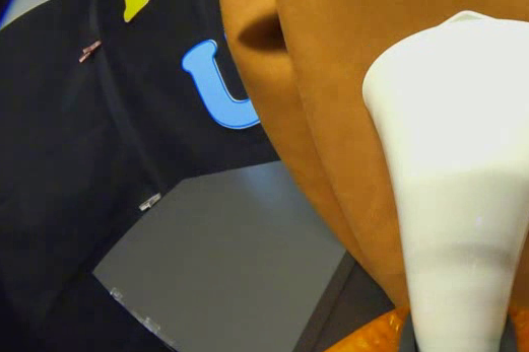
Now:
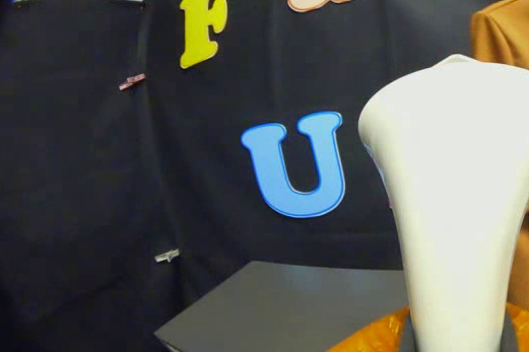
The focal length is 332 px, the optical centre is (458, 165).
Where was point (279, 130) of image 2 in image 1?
[211, 45]
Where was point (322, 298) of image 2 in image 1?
[209, 202]
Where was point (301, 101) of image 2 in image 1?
hidden
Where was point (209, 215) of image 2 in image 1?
[175, 149]
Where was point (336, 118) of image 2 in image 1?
hidden
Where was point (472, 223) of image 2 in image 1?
moved
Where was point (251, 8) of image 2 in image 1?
out of view
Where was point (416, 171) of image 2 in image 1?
moved
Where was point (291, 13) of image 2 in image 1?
out of view
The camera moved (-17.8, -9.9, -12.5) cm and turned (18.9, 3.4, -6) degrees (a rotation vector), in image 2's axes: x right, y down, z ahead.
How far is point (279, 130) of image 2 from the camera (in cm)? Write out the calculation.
In image 1: (211, 45)
Lens distortion: too large to triangulate
Estimated depth ≈ 84.1 cm
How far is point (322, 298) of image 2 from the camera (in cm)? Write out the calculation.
In image 1: (209, 202)
Lens distortion: too large to triangulate
Estimated depth ≈ 44.8 cm
